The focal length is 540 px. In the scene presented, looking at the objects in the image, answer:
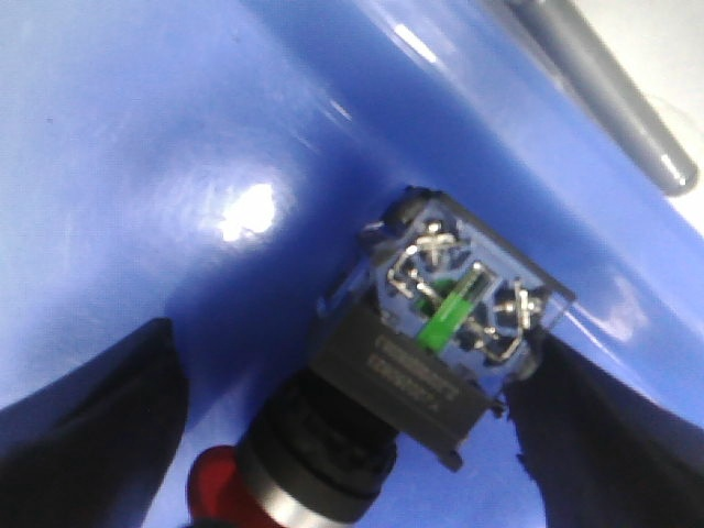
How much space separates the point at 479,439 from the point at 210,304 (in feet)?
0.240

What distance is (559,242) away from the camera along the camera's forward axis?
4.25 inches

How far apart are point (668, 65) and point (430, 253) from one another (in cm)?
7.8

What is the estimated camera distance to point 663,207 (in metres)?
0.098

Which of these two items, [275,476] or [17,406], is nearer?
[17,406]

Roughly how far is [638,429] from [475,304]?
0.032 meters

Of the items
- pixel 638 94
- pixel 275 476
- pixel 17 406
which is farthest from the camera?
pixel 638 94

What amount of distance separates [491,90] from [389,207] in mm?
32

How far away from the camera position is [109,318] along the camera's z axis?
4.91 inches

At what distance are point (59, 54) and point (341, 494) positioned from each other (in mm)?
105

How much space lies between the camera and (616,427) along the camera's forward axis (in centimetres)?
7.5

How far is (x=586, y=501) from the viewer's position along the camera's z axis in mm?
81

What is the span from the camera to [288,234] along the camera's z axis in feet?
0.404

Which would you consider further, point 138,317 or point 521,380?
point 138,317

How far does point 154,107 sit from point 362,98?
4.5cm

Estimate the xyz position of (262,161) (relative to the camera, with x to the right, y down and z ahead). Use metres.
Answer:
(-0.020, -0.017, 0.120)

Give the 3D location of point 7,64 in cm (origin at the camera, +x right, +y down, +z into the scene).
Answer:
(-7.3, -3.7, 11.5)

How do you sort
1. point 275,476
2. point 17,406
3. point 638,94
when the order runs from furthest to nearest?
1. point 638,94
2. point 275,476
3. point 17,406

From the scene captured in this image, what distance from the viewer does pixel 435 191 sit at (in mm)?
98

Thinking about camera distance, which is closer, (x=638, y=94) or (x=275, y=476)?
(x=275, y=476)

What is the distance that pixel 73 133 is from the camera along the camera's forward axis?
11.8cm

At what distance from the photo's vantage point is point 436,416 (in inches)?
3.79

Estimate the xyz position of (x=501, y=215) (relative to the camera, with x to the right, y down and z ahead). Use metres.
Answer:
(0.031, -0.005, 0.113)
